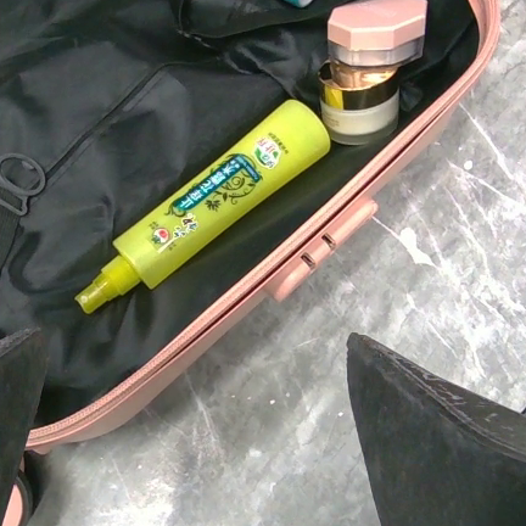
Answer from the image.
vertically in the picture, does the yellow-green spray bottle go down or up to reach the pink-lidded jar?
Up
Which way, left or right, should the pink-lidded jar be dragged across the image to reach the yellow-green spray bottle?
Left
If the gripper fingers can only open to 10 centimetres, is the yellow-green spray bottle narrow enough to fit between them? Answer yes or no.
Yes
